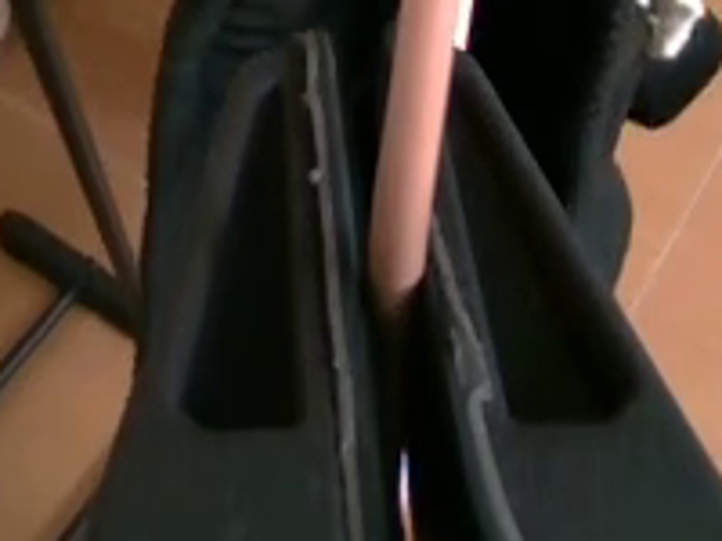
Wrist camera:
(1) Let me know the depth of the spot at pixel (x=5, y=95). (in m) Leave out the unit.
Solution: 1.37
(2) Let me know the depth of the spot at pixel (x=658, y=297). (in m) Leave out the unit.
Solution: 1.27
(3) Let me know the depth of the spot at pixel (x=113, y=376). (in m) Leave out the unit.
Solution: 1.20
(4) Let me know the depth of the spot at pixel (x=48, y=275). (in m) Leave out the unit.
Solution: 1.24
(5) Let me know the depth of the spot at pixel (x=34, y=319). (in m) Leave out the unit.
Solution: 1.23
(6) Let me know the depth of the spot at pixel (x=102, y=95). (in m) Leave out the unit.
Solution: 1.36
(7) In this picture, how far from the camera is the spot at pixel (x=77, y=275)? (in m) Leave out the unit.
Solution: 1.22
